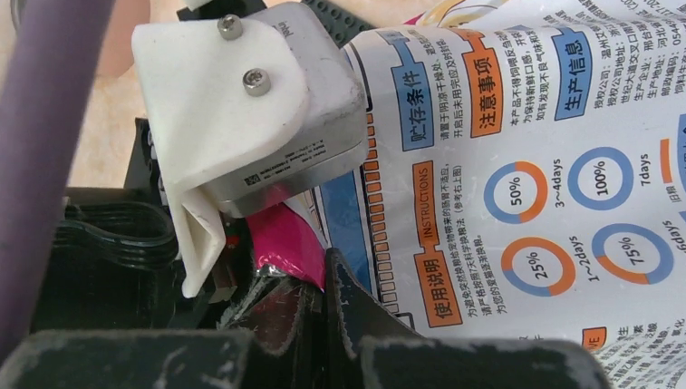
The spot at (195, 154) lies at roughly 7.9 cm from the camera.
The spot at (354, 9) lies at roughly 36.3 cm from the camera.
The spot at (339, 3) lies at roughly 36.7 cm from the camera.
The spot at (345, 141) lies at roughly 9.7 cm from the camera.
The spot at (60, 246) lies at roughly 11.1 cm from the camera.
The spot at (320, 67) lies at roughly 8.9 cm from the camera.
